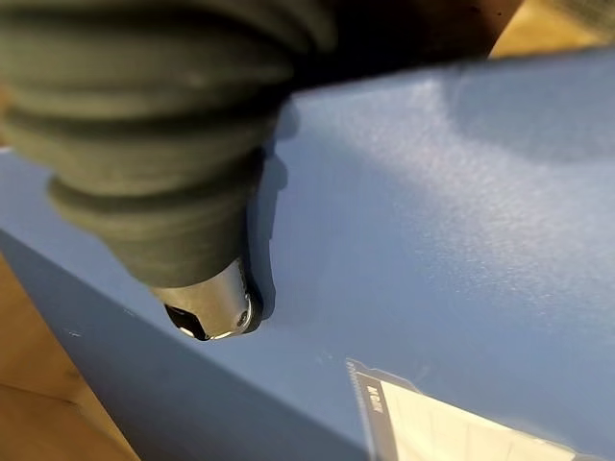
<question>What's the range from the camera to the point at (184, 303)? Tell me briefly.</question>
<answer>Somewhere near 0.089 m.</answer>
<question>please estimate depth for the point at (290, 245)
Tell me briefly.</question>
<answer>I'd estimate 0.092 m.</answer>
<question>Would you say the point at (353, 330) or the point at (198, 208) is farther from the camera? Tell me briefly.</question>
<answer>The point at (353, 330) is further away.</answer>
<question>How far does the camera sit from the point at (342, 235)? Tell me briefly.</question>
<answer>Depth: 0.082 m.</answer>
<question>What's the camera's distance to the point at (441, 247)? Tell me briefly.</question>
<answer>Estimated at 0.071 m.</answer>
